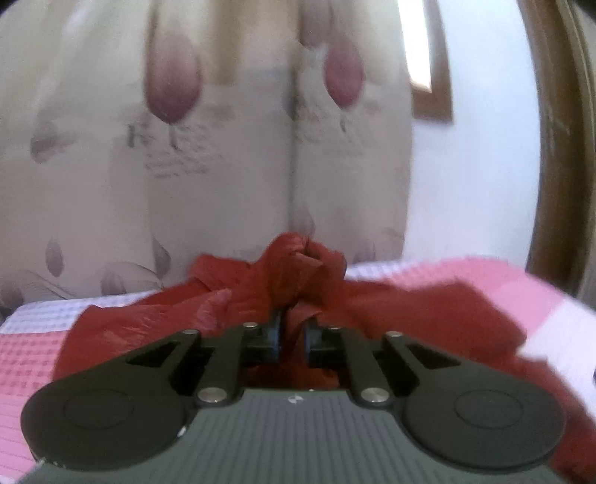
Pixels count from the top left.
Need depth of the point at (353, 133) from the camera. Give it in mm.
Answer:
The depth of the point at (353, 133) is 443 mm.
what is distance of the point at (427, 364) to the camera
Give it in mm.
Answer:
The point at (427, 364) appears at a camera distance of 70 mm.
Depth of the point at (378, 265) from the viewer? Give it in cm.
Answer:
The distance from the camera to the point at (378, 265) is 55.6 cm.
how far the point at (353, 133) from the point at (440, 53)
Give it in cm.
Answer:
The point at (440, 53) lies at a distance from the point at (353, 133) of about 33.0 cm.
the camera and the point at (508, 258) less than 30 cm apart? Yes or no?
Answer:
No.
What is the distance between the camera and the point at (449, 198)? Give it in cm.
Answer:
The distance from the camera to the point at (449, 198) is 58.5 cm.
